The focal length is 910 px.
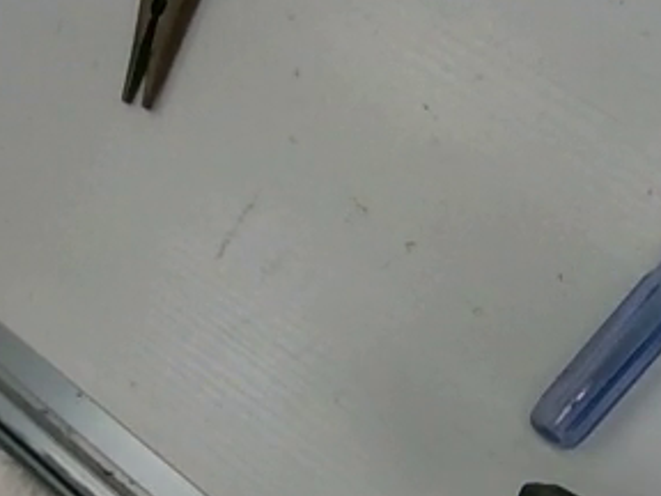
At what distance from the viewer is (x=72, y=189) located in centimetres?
35.0

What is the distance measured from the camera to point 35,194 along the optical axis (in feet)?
1.165

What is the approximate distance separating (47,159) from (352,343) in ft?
0.476

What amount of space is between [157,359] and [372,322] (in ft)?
0.273

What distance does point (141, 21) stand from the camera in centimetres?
34.1

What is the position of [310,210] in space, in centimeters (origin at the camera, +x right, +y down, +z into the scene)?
(-0.7, -1.3, 32.1)

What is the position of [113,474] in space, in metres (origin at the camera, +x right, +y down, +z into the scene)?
(-0.082, 0.085, 0.329)

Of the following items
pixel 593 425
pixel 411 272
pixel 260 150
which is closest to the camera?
pixel 593 425

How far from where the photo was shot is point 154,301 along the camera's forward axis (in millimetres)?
334

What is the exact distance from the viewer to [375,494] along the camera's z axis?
0.982 feet

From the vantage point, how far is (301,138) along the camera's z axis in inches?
12.80

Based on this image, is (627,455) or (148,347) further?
(148,347)

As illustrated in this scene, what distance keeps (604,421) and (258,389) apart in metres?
0.116

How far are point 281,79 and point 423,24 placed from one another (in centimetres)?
5.2

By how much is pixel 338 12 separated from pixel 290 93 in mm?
32

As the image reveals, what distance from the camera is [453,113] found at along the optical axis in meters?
0.311

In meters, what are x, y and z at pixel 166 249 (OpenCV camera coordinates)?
(-0.061, 0.001, 0.335)

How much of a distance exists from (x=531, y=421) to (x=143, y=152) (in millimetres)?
171

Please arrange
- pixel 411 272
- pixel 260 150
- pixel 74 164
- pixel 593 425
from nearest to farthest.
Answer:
pixel 593 425, pixel 411 272, pixel 260 150, pixel 74 164

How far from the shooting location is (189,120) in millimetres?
339

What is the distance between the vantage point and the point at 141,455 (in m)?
0.327

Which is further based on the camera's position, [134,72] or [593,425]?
[134,72]

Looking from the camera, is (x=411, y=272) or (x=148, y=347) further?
(x=148, y=347)
